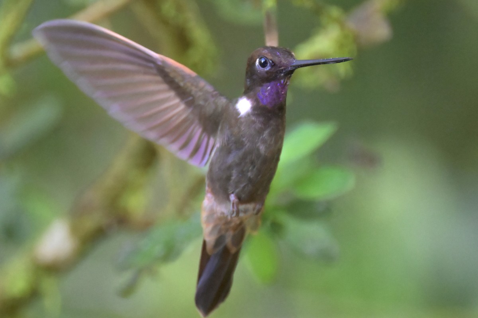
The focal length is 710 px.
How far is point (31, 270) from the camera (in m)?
0.332
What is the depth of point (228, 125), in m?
0.192
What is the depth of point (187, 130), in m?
0.209
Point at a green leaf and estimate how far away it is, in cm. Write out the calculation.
Position in the image: (162, 243)
Opposite edges: (121, 267), (199, 222)
Span in pixels = sqrt((199 - 121)^2 + (267 - 222)^2) = 90 px
True span ≈ 3.2 cm
Depth = focal length * true span / span in pixels = 710 * 3.2 / 90 = 25.2 cm
